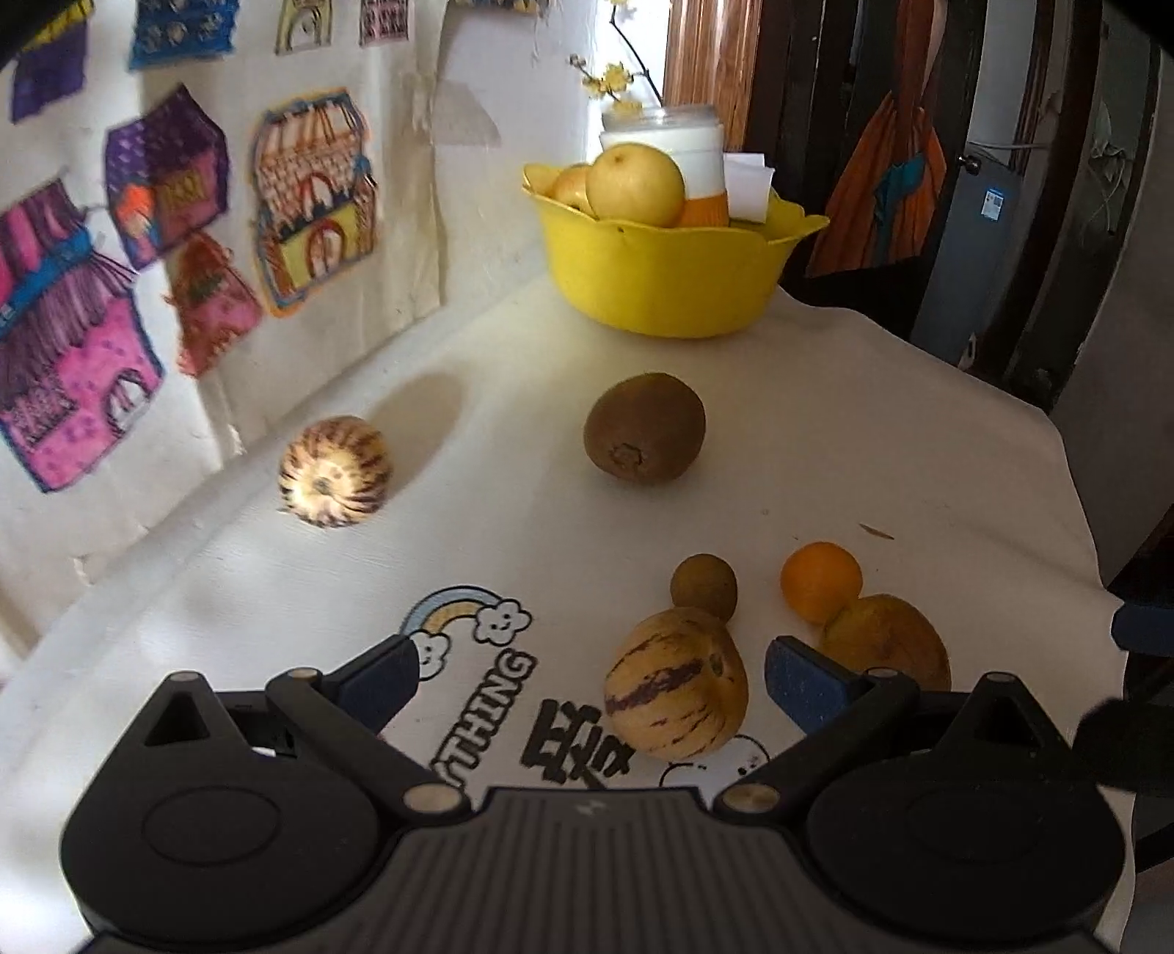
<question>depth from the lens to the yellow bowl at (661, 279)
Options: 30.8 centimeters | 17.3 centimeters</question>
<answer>30.8 centimeters</answer>
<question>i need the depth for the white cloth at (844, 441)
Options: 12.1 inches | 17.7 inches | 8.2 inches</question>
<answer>12.1 inches</answer>
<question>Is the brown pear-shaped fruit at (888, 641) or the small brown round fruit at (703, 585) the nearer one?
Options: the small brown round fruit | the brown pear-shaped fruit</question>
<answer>the brown pear-shaped fruit</answer>
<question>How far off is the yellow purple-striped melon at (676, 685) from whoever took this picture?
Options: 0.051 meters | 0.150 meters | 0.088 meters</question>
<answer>0.150 meters</answer>
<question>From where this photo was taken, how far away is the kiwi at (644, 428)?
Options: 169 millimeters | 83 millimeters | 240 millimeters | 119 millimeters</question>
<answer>240 millimeters</answer>
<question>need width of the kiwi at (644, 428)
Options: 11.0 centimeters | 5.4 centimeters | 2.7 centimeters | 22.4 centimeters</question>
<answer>5.4 centimeters</answer>
